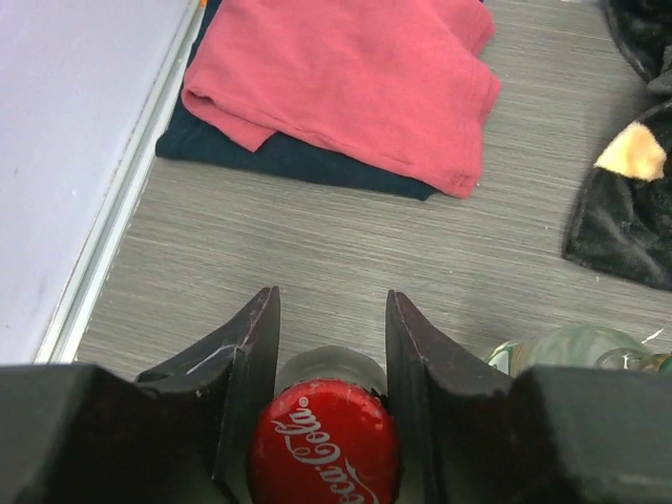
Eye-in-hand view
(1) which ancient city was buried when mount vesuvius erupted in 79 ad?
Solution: pompeii was buried by the eruption, along with nearby towns like herculaneum.
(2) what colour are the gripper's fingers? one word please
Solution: black
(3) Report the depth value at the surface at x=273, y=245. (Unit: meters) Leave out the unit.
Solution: 0.339
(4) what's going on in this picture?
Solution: a black gripper has a red-ended coca-cola item between its fingers, with some fabric and a clear greenish object around it.
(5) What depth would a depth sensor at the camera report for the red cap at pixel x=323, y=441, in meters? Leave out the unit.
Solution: 0.075
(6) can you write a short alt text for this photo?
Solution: a gripper holds a coca-cola item above a grey surface with folded cloths nearby.
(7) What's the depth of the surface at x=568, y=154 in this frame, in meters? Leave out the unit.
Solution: 0.361
